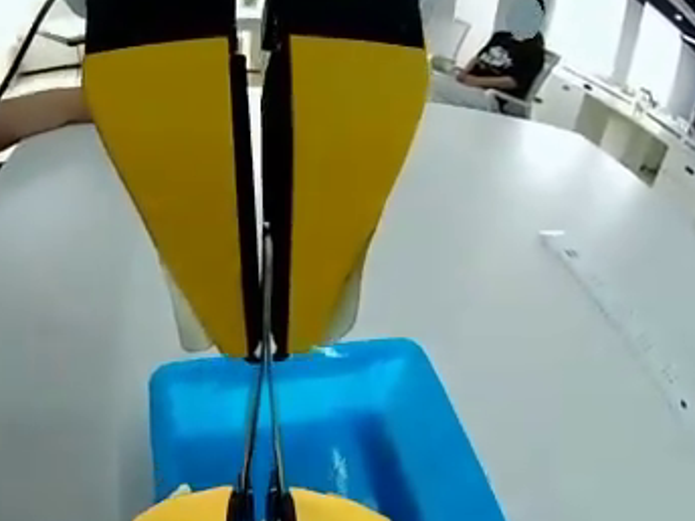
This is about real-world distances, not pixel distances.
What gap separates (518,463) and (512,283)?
171mm

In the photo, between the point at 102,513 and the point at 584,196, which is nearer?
the point at 102,513

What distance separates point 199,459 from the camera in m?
0.171

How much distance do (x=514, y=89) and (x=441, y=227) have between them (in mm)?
1997

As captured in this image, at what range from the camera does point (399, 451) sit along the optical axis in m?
0.191

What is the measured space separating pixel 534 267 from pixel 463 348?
151 mm

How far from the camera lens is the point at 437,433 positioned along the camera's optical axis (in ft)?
0.557

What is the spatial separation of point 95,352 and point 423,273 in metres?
0.239

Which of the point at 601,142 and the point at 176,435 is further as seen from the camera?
the point at 601,142

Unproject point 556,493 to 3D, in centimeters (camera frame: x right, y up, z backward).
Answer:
(12.6, -12.5, -19.6)

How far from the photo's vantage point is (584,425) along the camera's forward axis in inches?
9.41

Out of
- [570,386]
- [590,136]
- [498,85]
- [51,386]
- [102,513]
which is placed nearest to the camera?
[102,513]

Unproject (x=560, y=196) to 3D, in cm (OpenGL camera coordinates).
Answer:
(30.4, 9.3, -54.8)

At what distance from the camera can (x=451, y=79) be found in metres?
2.179

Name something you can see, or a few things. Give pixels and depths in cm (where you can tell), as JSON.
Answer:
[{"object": "thin tweezers", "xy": [261, 412]}, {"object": "container", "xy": [423, 473], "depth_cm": 17.3}]

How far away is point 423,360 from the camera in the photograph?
0.186 meters

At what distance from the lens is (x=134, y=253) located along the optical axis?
28.4 centimetres

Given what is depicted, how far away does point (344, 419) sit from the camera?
20.4cm
